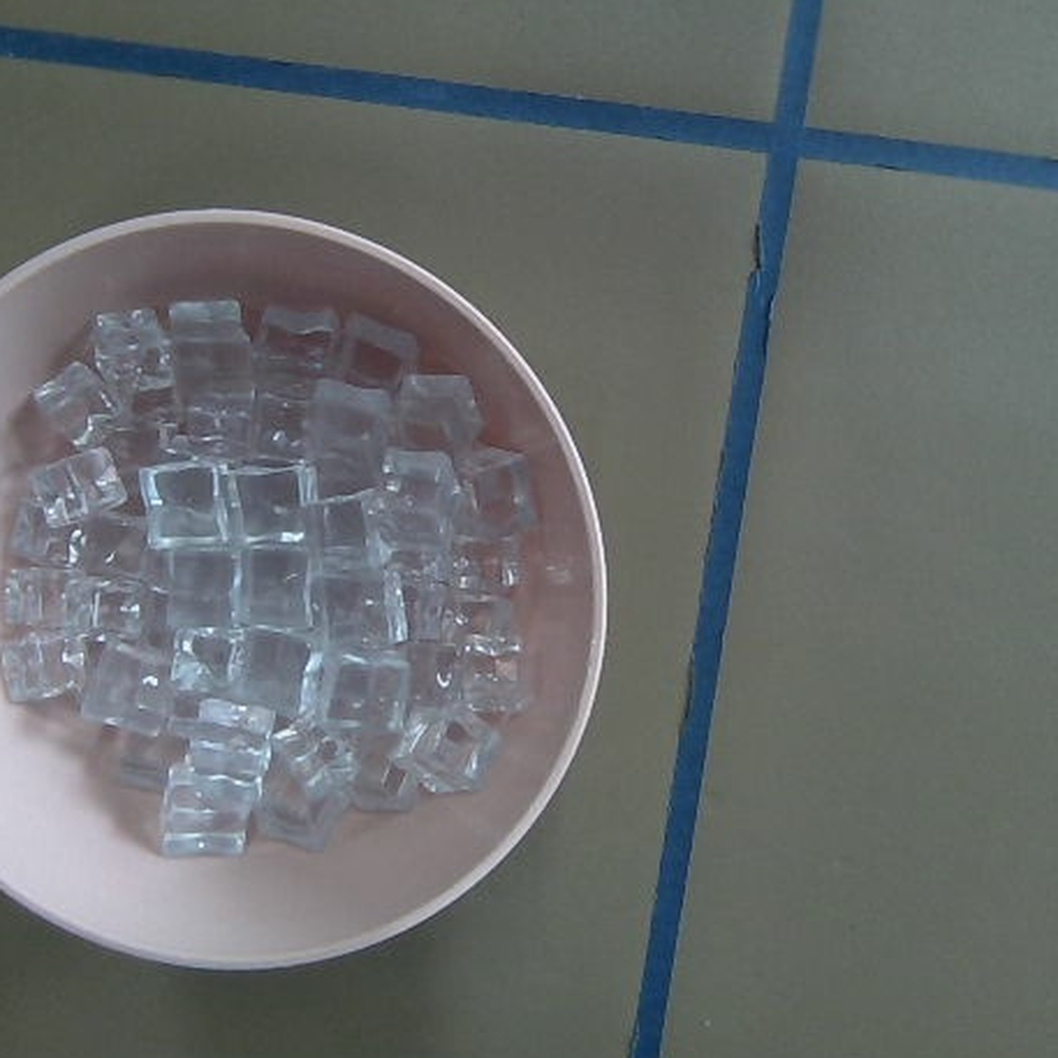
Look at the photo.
Query: What does the ice at column 75, row 487 measure lengthwise in m? Number only.
Result: 0.026
Query: will need to grip the ice at column 75, row 487, how wide is it
In m, please. Number only.
Result: 0.018
Query: The ice at column 75, row 487 is how far from the camera in m? Number only.
Result: 0.327
